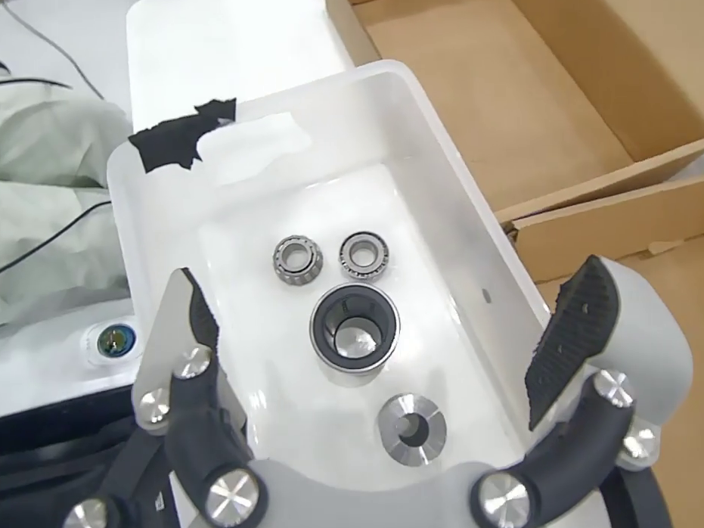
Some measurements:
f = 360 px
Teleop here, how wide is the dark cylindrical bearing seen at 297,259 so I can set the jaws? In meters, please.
Around 0.037 meters, I'd say.
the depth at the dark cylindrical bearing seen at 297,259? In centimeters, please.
28.2 centimeters, roughly.
